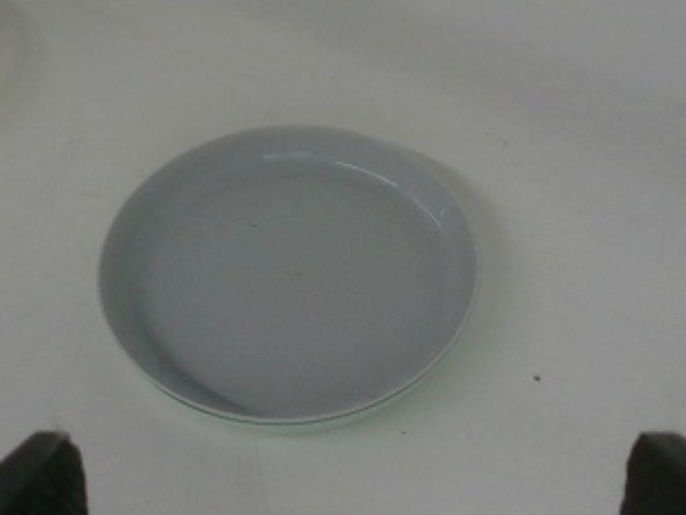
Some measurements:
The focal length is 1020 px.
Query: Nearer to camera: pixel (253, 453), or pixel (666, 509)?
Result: Pixel (666, 509).
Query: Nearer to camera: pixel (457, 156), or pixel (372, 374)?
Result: Pixel (372, 374).
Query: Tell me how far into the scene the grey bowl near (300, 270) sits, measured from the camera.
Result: 51.7 centimeters.
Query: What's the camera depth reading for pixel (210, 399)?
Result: 47.2 centimeters.
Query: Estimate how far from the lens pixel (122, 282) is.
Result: 50.7 centimeters.
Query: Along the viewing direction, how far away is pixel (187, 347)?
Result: 49.3 centimeters.
